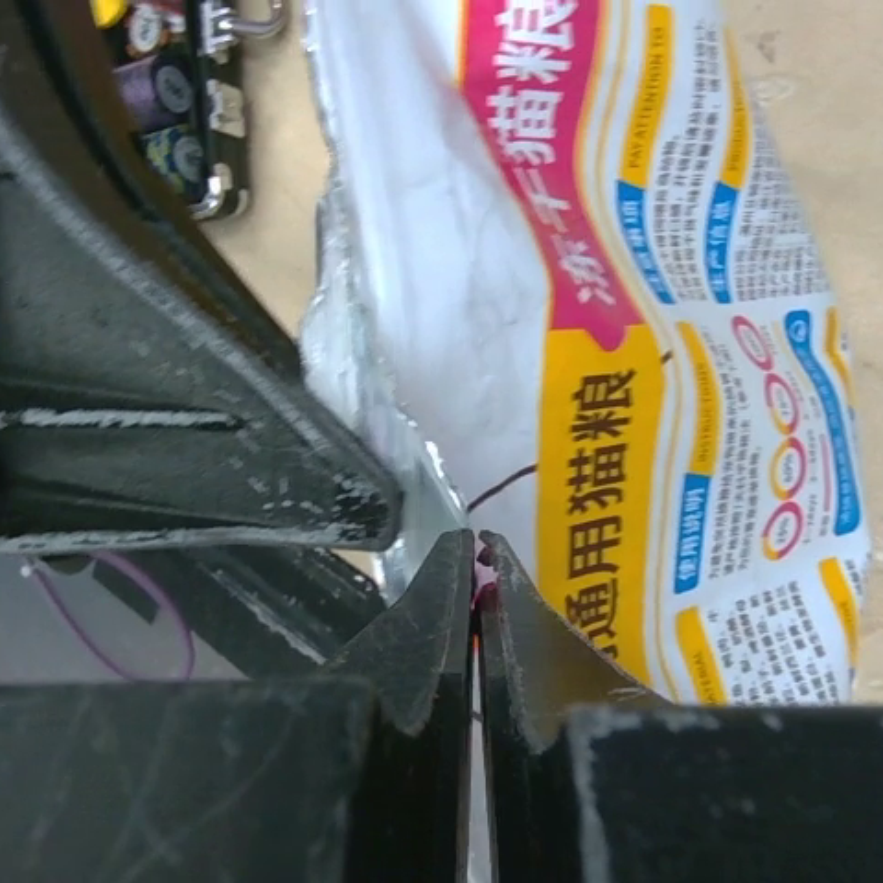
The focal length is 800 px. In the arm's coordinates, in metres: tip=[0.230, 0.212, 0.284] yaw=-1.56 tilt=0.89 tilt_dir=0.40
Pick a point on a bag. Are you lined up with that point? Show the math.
Bag: pixel (646, 332)
Where the gripper would land, going straight down: (555, 561)
Offset right in the picture: about 0.020 m
Offset up in the picture: about 0.054 m
Picture right, in the arm's axes = (cos(yaw), sin(yaw)) = (cos(-1.56), sin(-1.56)) = (0.011, -1.000)
Picture up, in the arm's axes = (-sin(yaw), cos(yaw)) = (1.000, 0.011)
Move = offset right * picture right + offset up * picture up = 0.020 * (0.011, -1.000) + 0.054 * (1.000, 0.011) = (0.054, -0.019) m
Goal = tip + move = (0.230, 0.212) + (0.054, -0.019) = (0.284, 0.193) m
Length of the move = sqrt(0.054^2 + (-0.019)^2) = 0.057 m
Lined up (within 0.02 m)? 0.057 >= 0.02, so no
